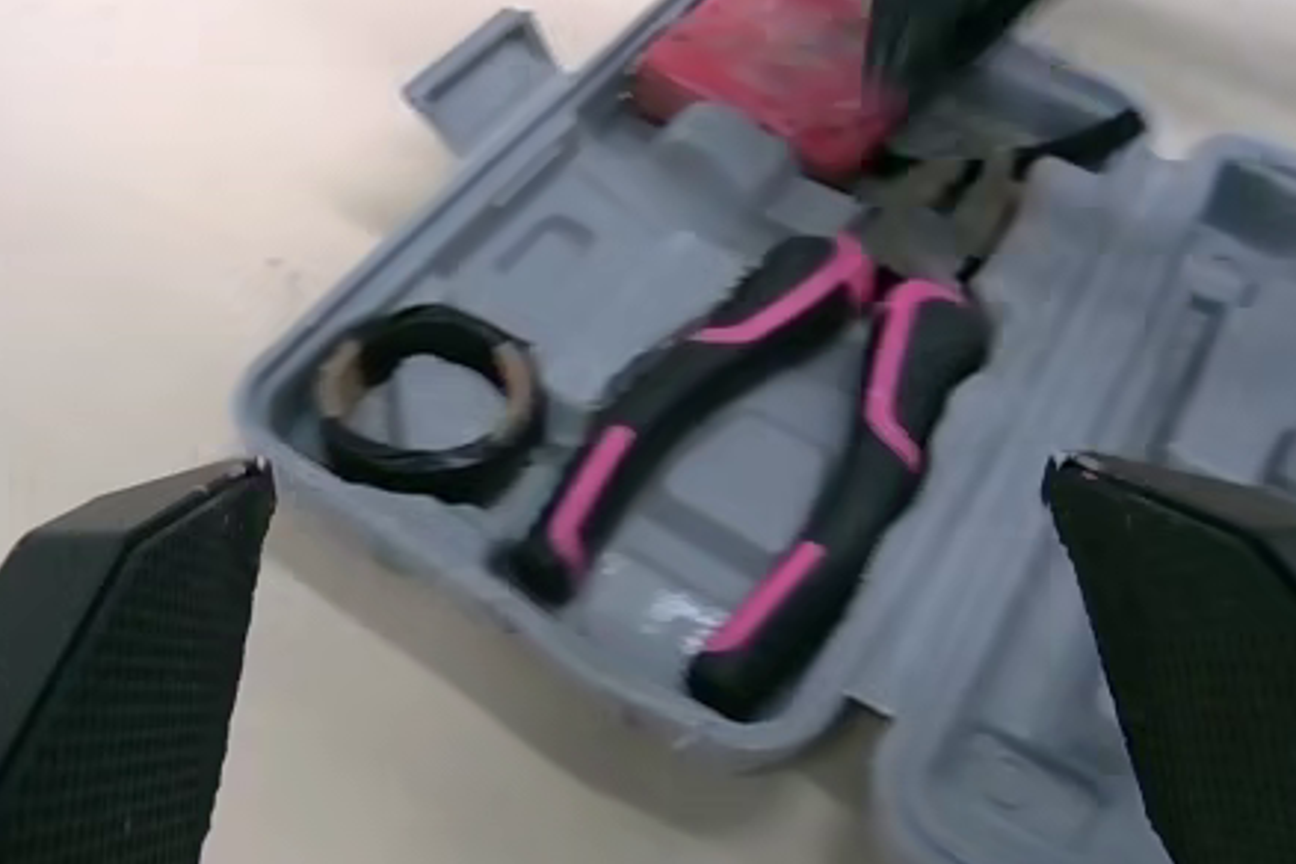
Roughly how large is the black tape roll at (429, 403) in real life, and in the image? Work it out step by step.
Real size ≈ 4.2 cm
Edges: (315, 403), (542, 403)
Apparent size = 542 - 315 = 227 px
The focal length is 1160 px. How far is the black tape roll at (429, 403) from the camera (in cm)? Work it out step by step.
Distance from the camera = focal length · real size / apparent size = 1160 · 4.2 / 227 = 21.5 cm
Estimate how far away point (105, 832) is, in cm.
6.7
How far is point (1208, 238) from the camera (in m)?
0.256
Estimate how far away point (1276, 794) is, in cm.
7.0
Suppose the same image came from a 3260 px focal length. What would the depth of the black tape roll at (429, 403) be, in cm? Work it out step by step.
Distance from the camera = focal length · real size / apparent size = 3260 · 4.2 / 227 = 60.3 cm
